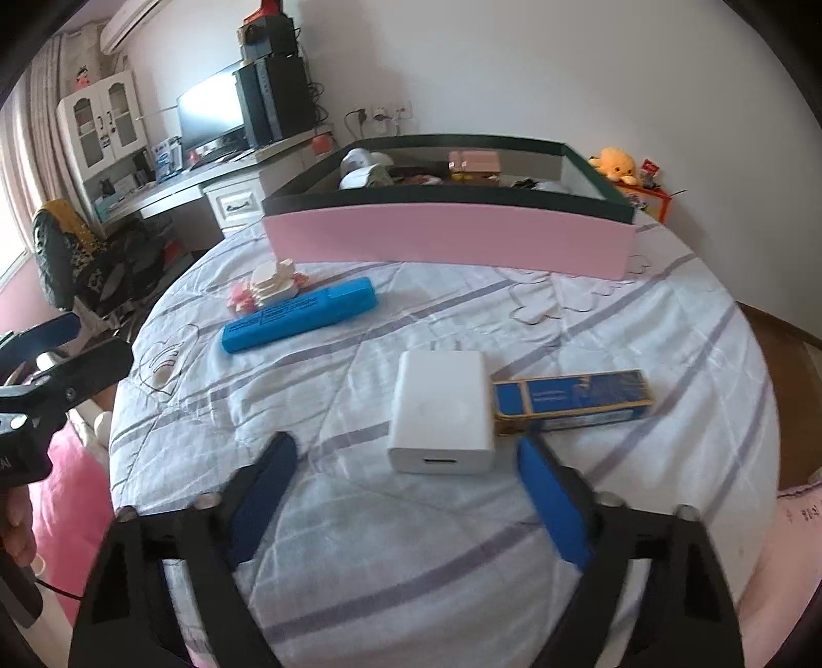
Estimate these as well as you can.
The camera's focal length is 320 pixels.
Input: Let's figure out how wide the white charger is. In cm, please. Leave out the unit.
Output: 3.8
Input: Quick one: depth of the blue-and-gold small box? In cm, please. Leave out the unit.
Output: 11.9
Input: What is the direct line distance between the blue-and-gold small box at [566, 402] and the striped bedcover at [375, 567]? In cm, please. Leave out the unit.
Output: 9.9
